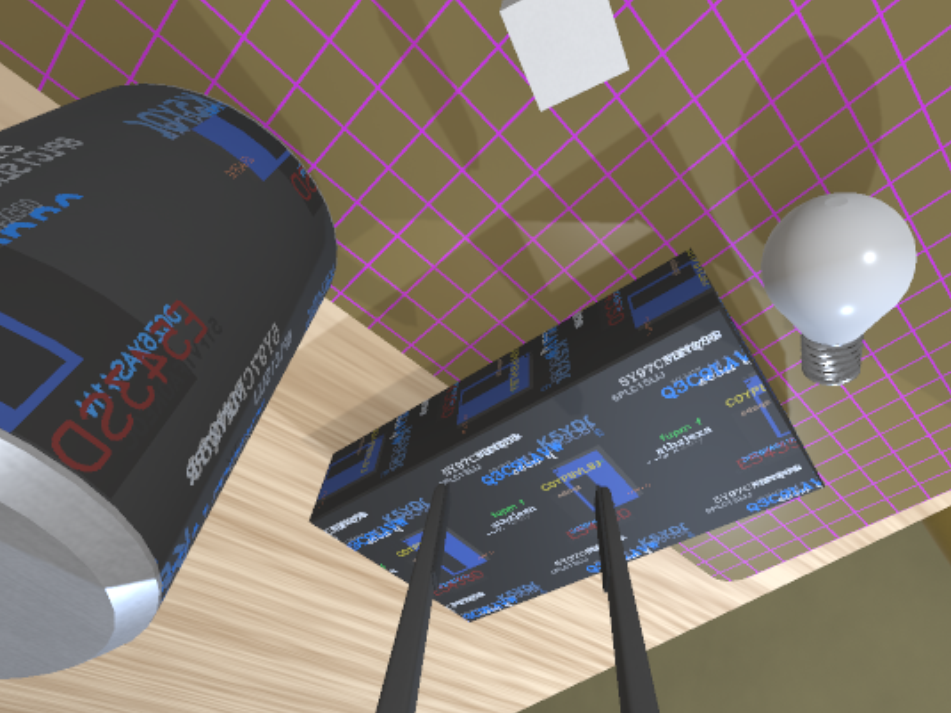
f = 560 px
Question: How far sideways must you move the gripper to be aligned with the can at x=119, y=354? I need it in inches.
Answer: left: 2.2 inches

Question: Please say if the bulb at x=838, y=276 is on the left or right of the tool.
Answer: right

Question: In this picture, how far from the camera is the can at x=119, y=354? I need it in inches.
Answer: 3.2 inches

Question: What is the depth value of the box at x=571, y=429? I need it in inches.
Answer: 6.6 inches

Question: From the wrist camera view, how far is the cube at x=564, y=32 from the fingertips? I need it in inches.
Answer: 4.2 inches

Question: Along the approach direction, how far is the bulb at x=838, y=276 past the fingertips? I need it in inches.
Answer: 1.0 inches

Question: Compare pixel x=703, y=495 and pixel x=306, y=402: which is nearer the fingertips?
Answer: pixel x=703, y=495

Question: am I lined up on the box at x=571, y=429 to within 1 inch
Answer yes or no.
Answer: yes

